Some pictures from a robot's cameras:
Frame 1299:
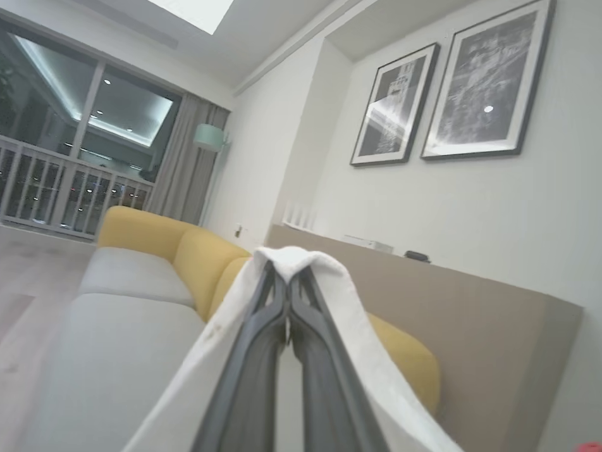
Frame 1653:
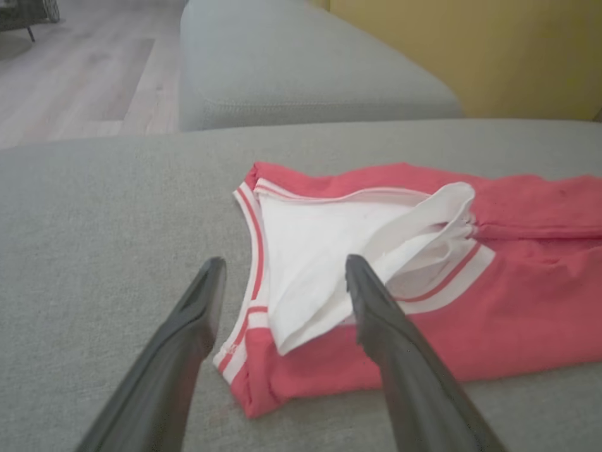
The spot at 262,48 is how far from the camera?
about 0.63 metres
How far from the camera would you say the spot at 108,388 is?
about 0.15 metres
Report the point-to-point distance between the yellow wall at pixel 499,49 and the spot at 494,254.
about 0.59 metres
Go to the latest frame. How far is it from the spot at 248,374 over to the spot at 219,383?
about 0.02 metres
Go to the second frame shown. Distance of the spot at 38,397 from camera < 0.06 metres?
no
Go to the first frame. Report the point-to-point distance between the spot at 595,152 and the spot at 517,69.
about 0.44 metres
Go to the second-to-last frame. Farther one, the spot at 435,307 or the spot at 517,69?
the spot at 517,69
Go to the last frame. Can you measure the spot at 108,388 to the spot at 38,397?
about 0.03 metres
